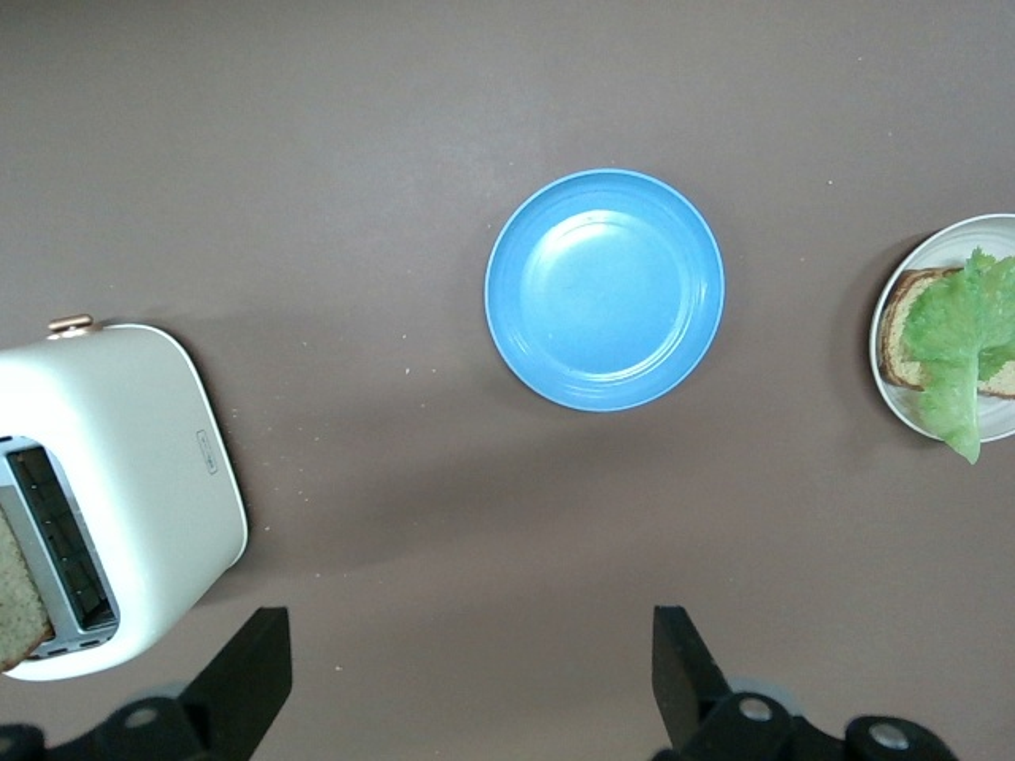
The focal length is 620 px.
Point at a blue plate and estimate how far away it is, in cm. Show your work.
Pixel: (605, 273)
Opposite edges: (605, 170), (605, 411)
Size in pixels = 411 − 170 = 241 px
True size ≈ 19.8 cm
Depth = focal length × true size ÷ size in pixels = 620 × 19.8 ÷ 241 = 50.9 cm
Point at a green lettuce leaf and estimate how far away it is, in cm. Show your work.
Pixel: (960, 324)
Opposite edges: (927, 427), (990, 257)
Size in pixels = √((990 − 927)² + (427 − 257)²) = 181 px
True size ≈ 14.4 cm
Depth = focal length × true size ÷ size in pixels = 620 × 14.4 ÷ 181 = 49.3 cm
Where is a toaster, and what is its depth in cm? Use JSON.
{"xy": [121, 503], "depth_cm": 39.5}
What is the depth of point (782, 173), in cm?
51.2
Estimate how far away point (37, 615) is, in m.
0.400
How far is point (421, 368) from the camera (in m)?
0.537
